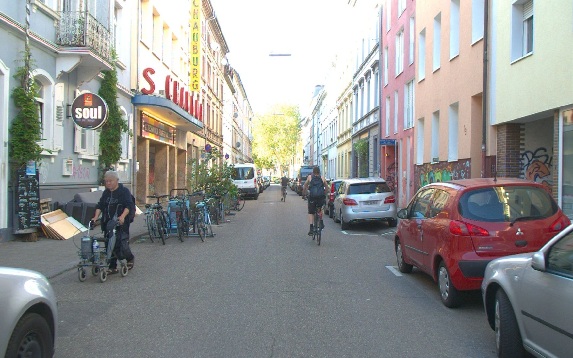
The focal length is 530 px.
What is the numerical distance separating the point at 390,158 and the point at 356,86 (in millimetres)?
11876

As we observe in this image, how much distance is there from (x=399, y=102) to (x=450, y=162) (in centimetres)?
890

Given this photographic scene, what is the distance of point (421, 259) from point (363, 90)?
3155cm

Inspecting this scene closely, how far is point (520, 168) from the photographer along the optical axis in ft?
45.1

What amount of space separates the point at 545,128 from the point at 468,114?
2719 mm

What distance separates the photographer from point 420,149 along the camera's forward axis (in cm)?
2191

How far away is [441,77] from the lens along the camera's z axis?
18.8 m

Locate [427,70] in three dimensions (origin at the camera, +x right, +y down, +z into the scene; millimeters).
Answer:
(5547, -4088, 20743)

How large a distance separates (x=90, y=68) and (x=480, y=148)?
11.7 m

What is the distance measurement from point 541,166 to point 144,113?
15.7m

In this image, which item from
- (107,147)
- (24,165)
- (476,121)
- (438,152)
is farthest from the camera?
(438,152)

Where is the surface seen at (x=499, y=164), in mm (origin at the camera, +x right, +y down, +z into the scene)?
(5776, -374, 14280)

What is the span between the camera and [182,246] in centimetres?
1216

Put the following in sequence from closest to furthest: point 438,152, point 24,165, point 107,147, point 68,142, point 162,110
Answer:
1. point 24,165
2. point 68,142
3. point 107,147
4. point 438,152
5. point 162,110

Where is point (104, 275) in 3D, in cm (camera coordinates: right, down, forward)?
(-272, 137, 789)

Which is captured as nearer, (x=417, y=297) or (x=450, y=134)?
(x=417, y=297)

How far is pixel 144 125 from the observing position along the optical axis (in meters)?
22.7

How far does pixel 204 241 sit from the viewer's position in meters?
12.9

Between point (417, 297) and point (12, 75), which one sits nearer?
point (417, 297)

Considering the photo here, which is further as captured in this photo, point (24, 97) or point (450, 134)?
point (450, 134)

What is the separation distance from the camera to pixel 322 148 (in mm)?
69013

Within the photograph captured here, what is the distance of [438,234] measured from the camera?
684cm

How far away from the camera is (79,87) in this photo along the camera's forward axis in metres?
15.5
